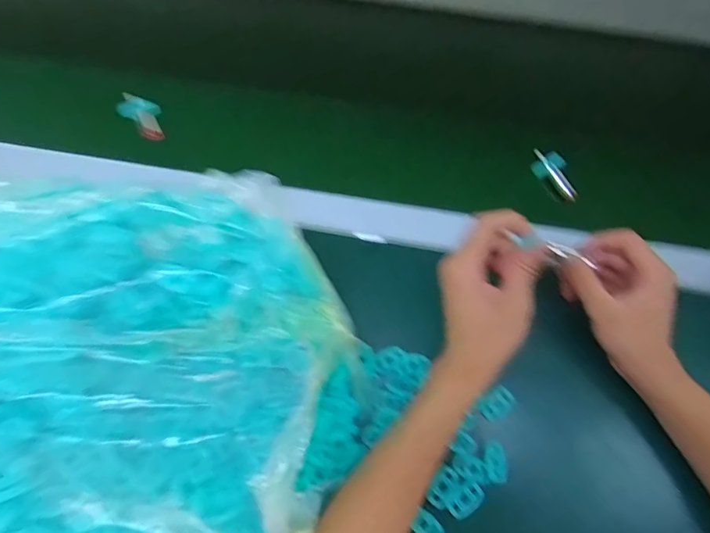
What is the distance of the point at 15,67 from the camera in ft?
2.16

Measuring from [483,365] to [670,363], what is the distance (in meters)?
0.16

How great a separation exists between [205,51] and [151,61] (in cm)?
8.5

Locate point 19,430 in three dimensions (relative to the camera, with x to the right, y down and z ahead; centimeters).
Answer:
(-21.9, 10.8, 30.9)

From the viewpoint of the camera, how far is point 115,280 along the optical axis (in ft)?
1.14

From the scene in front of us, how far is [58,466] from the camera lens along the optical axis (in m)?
0.31

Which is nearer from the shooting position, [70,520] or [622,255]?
[70,520]

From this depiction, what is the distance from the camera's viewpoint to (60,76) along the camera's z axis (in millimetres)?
684

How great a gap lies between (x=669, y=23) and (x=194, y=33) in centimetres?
81.8

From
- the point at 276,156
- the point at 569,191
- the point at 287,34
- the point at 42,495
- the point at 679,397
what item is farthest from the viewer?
the point at 276,156

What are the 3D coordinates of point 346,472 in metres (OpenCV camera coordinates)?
(-0.006, 0.170, 0.367)

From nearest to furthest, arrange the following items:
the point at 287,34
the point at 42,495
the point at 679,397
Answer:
the point at 42,495
the point at 679,397
the point at 287,34

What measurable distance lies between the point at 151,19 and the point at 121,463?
25.62 inches

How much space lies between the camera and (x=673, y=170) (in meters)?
0.64

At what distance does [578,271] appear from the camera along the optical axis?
378 millimetres

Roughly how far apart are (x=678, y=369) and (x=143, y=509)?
0.42 meters

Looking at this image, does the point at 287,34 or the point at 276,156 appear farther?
the point at 276,156

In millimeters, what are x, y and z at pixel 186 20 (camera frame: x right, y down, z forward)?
(-257, -377, 703)

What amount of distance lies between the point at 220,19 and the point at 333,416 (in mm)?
631

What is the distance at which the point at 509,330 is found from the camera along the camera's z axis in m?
0.33

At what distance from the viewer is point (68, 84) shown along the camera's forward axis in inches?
27.14

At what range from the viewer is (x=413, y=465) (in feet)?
1.19

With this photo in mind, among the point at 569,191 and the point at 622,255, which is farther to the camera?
the point at 569,191
